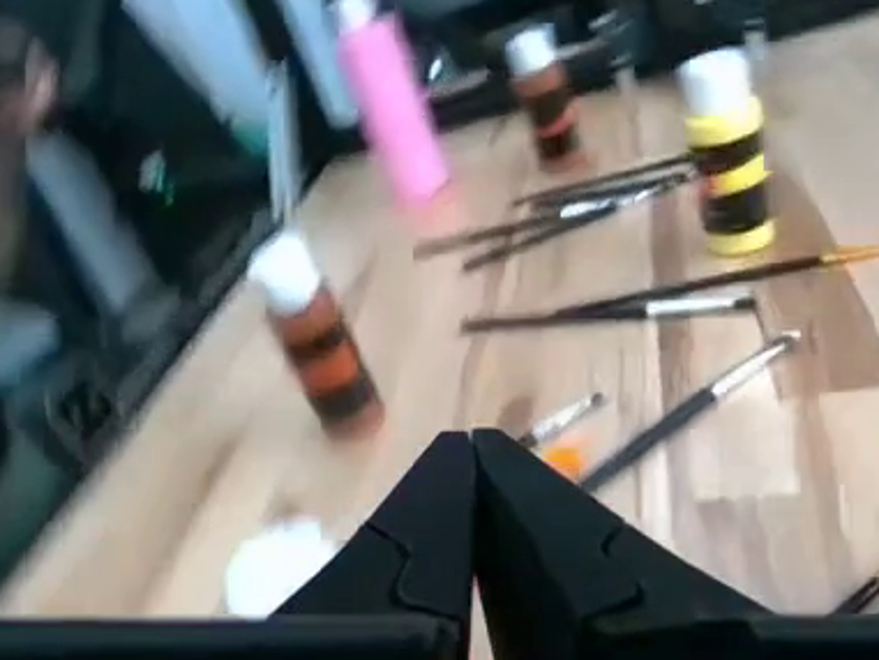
[request] Is the claim 'the tall pink bottle near x=377, y=58 is nearer the camera than the small brown bottle near x=305, y=315' true?
Options: no | yes
[reply] no
[request] To centre the small brown bottle near x=305, y=315 in the next shot, should the wrist yaw right or left?
Options: right | left
[reply] left
[request] Flicking between left and right images of a stereo camera here, which would appear to jump less: the small brown bottle near x=305, y=315 or the tall pink bottle near x=377, y=58?
Options: the small brown bottle | the tall pink bottle
[reply] the tall pink bottle
[request] If objects were handed over in order from the top of the image to the bottom, which of the tall pink bottle near x=377, y=58 or the small brown bottle near x=305, y=315 would be handed over first?
Options: the small brown bottle | the tall pink bottle
[reply] the tall pink bottle
